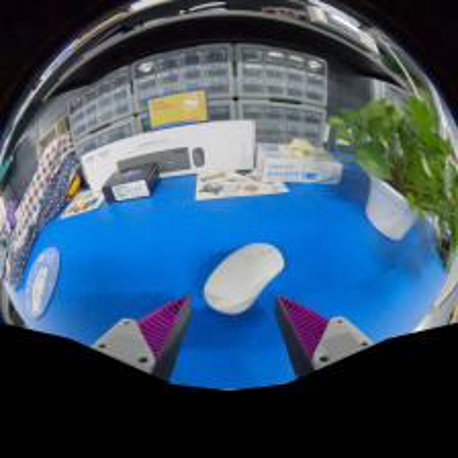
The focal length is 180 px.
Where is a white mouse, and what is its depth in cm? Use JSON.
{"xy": [236, 283], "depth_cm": 19.7}
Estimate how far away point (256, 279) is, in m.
0.204
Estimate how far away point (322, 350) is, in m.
0.065
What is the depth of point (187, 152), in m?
0.422
